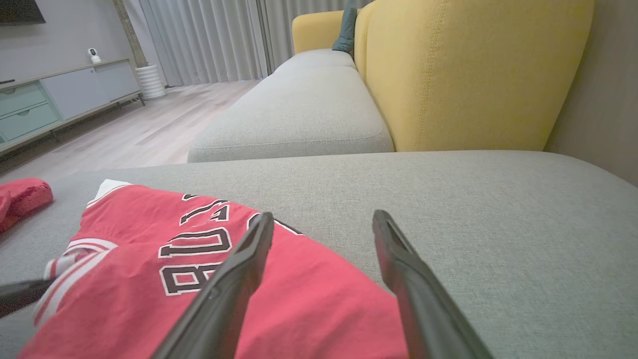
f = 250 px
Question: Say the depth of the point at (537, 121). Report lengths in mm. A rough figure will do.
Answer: 490 millimeters

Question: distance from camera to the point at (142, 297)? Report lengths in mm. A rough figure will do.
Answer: 185 millimeters

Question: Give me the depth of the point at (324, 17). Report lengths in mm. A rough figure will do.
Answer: 2351 millimeters

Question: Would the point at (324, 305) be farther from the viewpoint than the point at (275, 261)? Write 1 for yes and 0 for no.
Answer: 0

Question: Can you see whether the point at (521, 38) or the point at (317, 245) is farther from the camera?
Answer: the point at (521, 38)

